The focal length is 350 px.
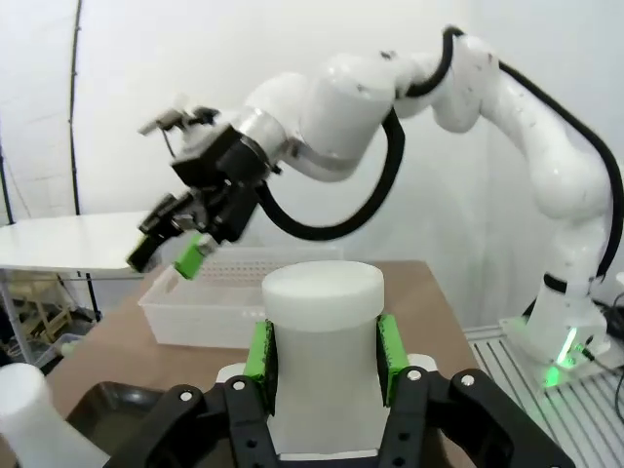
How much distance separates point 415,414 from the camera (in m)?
0.09

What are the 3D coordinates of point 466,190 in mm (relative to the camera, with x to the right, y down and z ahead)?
(621, -193, 1314)

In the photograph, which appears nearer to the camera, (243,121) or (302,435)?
(302,435)

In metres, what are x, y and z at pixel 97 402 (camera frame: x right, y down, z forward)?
(-0.250, 0.192, 0.329)

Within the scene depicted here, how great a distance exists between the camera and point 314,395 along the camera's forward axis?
0.13m

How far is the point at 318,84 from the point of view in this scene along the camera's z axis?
1.214ft

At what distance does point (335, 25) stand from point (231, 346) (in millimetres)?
1190

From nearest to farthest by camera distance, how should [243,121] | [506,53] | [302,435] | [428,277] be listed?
[302,435], [243,121], [428,277], [506,53]

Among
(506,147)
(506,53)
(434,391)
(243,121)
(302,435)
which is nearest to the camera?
(434,391)

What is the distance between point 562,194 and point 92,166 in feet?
5.90

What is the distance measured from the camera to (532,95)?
48.7 centimetres

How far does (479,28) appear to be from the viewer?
3.574 ft

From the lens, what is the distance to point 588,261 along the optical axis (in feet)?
1.57

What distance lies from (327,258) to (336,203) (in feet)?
2.55

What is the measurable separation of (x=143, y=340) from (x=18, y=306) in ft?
8.07

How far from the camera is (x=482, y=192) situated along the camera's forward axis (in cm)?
131.2

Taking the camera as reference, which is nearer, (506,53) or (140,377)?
(140,377)

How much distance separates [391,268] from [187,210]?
454 millimetres

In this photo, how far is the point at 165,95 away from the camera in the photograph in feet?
4.33

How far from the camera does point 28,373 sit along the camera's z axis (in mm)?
151

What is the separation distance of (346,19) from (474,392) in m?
1.36

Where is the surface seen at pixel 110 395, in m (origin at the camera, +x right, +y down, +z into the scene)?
(-0.234, 0.183, 0.337)

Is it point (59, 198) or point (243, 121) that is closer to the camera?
point (243, 121)
